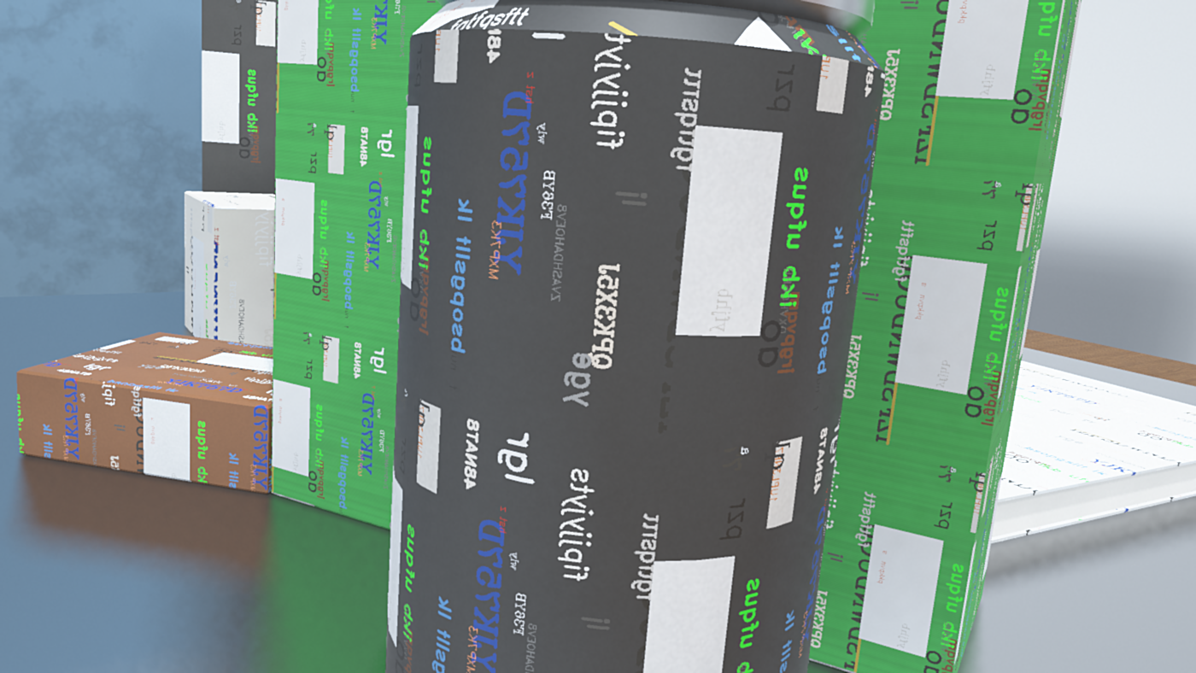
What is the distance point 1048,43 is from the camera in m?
0.184

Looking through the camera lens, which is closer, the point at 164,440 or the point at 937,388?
the point at 937,388

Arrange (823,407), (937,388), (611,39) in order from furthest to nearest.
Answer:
(937,388), (823,407), (611,39)

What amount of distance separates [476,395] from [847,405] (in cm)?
10.0

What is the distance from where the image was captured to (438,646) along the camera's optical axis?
0.496 feet

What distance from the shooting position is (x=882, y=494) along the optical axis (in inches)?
8.28

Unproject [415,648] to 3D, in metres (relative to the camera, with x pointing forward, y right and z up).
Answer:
(0.156, -0.029, -0.049)

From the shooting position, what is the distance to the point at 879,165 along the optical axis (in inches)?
7.92

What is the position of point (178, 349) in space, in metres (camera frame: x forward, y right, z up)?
(0.348, -0.148, -0.005)

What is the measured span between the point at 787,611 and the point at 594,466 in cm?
4.2

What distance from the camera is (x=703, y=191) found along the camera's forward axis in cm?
12.9

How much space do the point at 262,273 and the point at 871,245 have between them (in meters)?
0.323

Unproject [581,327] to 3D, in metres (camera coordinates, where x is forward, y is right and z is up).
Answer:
(0.132, -0.002, 0.001)

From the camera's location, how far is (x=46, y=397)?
12.04 inches

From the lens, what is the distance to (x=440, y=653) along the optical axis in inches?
5.95

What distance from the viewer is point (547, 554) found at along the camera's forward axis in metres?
0.139

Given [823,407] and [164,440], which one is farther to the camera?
[164,440]

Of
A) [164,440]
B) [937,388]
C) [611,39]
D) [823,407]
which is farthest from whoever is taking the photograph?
[164,440]

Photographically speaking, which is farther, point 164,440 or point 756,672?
point 164,440

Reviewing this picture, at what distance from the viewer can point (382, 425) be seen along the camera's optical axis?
272 millimetres

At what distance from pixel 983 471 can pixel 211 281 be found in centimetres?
35.5

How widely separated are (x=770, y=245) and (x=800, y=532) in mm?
47

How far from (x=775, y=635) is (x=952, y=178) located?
0.098m
